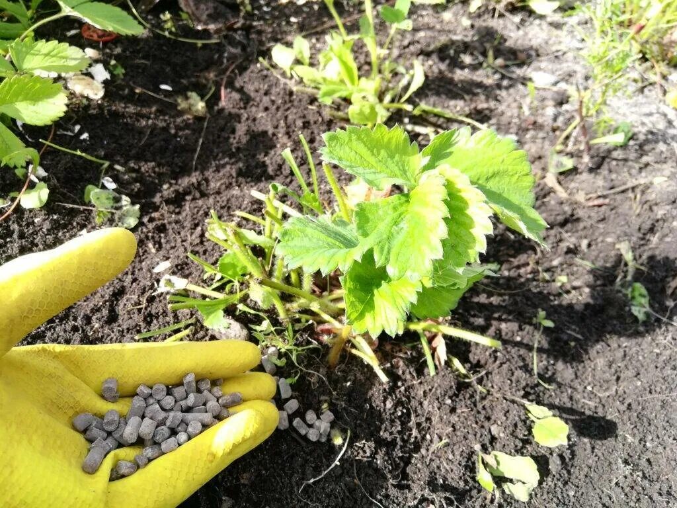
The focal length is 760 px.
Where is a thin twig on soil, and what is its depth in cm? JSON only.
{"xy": [331, 466], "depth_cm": 47.2}
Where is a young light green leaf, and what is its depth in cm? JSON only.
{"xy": [500, 177], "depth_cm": 40.1}
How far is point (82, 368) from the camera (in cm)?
42.1
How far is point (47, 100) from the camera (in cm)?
47.7
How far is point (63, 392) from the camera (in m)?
0.41
